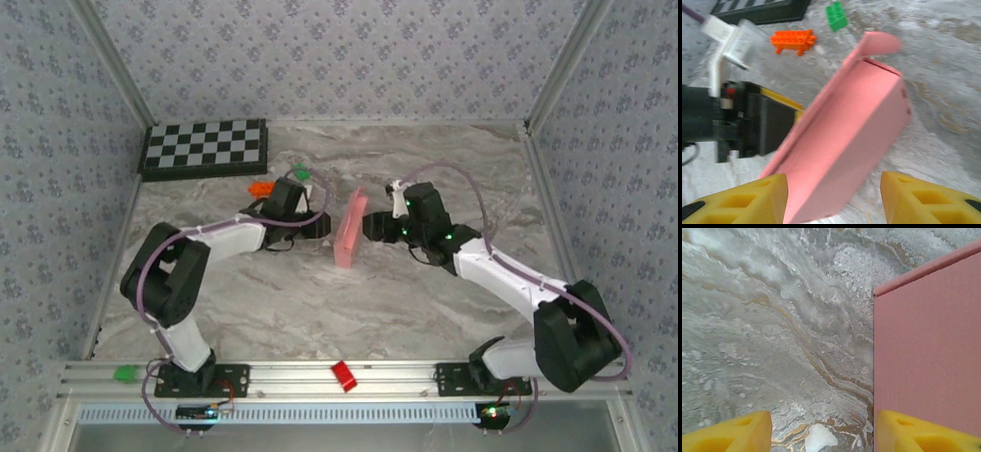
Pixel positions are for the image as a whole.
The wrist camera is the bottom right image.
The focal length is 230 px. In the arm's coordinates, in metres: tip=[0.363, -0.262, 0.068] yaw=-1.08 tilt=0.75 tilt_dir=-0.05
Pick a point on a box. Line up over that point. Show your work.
Box: at (942, 343)
Going straight down, the gripper lands at: (788, 409)
Error right in the picture ≈ 0.058 m
Error up in the picture ≈ 0.035 m
Picture right, in the arm's axes = (cos(yaw), sin(yaw)) = (cos(-1.08), sin(-1.08)) = (0.471, -0.882)
Picture up, in the arm's axes = (-sin(yaw), cos(yaw)) = (0.882, 0.471)
Move = error right · picture right + error up · picture up = 0.058 · (0.471, -0.882) + 0.035 · (0.882, 0.471) = (0.058, -0.035) m
Goal = tip + move = (0.363, -0.262) + (0.058, -0.035) = (0.421, -0.297) m
Distance to move = √(0.058² + (-0.035)²) = 0.068 m
Lined up already (within 0.02 m)? 0.068 ≥ 0.02, so no
